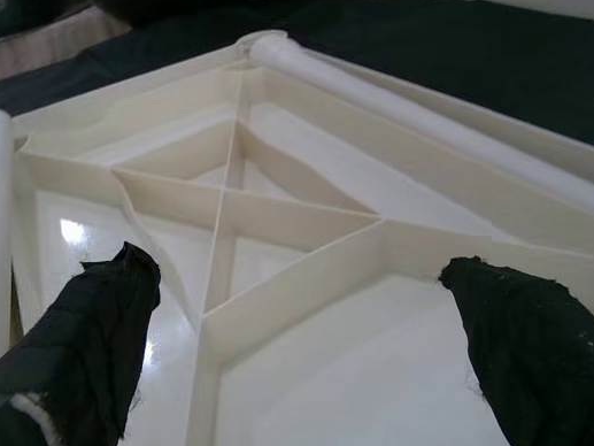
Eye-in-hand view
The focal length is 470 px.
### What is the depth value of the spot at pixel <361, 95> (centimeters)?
Looks like 36.1 cm.

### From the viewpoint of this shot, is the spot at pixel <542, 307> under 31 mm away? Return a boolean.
False

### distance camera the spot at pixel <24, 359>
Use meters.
0.060 m or so.

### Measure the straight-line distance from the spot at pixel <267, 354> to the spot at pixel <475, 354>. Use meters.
About 0.131 m.

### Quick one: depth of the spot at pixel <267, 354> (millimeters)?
211 mm.

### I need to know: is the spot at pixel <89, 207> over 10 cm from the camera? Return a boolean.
True

